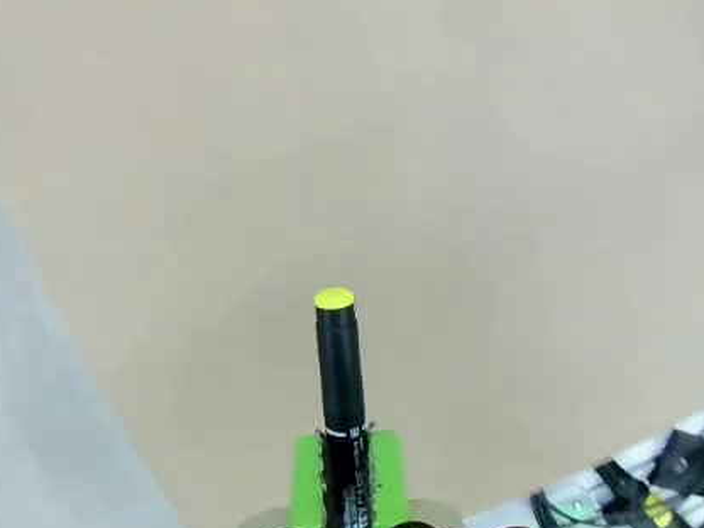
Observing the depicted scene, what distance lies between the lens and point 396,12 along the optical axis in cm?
33.3

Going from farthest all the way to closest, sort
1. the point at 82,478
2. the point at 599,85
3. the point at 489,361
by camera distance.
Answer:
the point at 82,478
the point at 489,361
the point at 599,85

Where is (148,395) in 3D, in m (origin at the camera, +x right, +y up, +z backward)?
(-0.139, -0.090, -0.396)

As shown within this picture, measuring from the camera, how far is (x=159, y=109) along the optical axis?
353 millimetres

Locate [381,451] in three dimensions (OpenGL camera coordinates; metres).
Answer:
(0.007, -0.043, -0.136)

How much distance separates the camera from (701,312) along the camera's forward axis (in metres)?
0.362

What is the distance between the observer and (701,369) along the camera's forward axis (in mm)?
371

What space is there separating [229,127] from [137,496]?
4.531 feet

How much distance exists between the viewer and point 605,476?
0.529 m

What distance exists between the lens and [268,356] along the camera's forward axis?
38.5 centimetres

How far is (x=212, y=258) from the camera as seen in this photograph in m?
0.373

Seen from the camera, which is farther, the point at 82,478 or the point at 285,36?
the point at 82,478

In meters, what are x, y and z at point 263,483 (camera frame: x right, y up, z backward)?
(-0.061, -0.153, -0.405)

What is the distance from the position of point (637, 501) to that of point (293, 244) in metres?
0.428

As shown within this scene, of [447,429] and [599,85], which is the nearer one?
[599,85]

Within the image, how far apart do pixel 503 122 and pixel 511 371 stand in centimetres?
15.4

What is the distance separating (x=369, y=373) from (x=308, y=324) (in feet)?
0.164

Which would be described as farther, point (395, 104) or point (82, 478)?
point (82, 478)

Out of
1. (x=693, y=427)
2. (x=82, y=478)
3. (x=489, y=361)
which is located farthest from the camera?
(x=82, y=478)

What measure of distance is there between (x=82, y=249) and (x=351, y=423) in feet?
1.004

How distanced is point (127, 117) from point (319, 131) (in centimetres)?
12.0

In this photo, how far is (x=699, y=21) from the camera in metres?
0.321

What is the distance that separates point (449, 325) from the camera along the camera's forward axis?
374 mm
